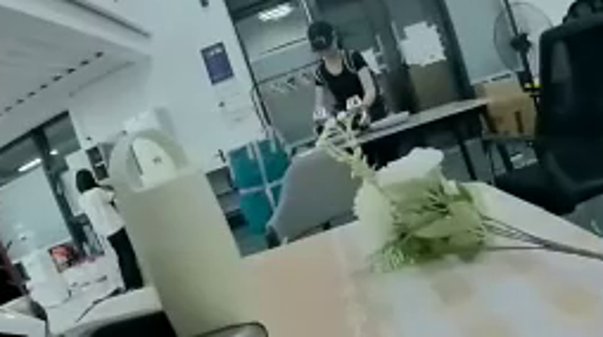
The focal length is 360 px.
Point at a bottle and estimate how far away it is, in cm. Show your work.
Location: (176, 255)
Edges: (135, 248), (222, 216)
Span in the image = √((222 - 135)² + (248 - 216)²) = 93 px
True span ≈ 5.7 cm
Distance from the camera = focal length · true span / span in the image = 360 · 5.7 / 93 = 22.1 cm
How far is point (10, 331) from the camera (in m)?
0.114
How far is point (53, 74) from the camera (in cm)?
391.0
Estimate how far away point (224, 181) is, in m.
4.420
